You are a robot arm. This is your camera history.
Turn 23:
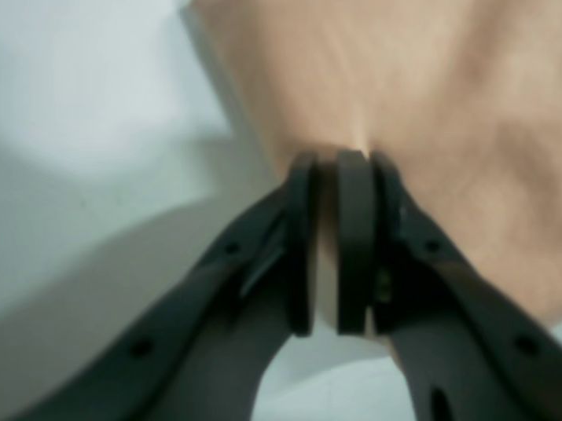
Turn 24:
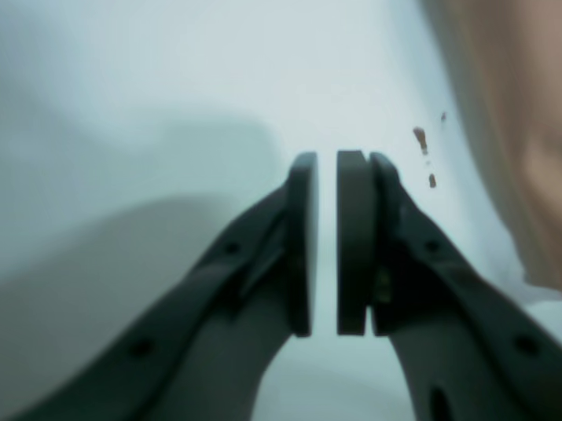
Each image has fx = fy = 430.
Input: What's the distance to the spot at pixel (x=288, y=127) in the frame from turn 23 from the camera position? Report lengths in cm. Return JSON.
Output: {"answer_cm": 12.1}
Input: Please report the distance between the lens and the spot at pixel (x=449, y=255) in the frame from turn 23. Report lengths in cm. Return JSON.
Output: {"answer_cm": 8.0}
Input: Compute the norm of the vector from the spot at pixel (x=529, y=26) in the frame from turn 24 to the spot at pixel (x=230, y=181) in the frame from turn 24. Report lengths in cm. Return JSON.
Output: {"answer_cm": 12.0}
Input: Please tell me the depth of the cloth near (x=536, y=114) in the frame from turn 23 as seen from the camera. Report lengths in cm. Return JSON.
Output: {"answer_cm": 12.4}
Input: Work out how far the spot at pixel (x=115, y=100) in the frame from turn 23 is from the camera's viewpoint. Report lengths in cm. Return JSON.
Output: {"answer_cm": 13.9}
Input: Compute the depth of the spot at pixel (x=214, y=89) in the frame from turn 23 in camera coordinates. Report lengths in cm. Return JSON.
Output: {"answer_cm": 13.8}
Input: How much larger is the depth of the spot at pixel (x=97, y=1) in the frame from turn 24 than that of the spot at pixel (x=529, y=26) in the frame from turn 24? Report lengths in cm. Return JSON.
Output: {"answer_cm": 2.7}
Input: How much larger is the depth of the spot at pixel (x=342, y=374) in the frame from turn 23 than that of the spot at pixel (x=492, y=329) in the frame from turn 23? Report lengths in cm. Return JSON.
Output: {"answer_cm": 9.5}
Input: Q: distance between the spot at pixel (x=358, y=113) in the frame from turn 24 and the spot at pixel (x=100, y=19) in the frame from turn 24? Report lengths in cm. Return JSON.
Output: {"answer_cm": 10.0}
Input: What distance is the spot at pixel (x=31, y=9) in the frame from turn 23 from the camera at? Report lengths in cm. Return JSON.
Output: {"answer_cm": 13.6}
